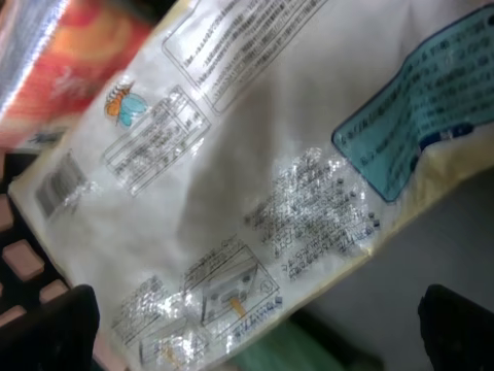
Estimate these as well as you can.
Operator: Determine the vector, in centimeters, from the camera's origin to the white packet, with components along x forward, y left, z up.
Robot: 11.9, 1.4, -0.4
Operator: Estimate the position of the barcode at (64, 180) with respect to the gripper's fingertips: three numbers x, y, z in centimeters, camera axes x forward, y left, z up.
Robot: 3.6, 7.5, 3.6
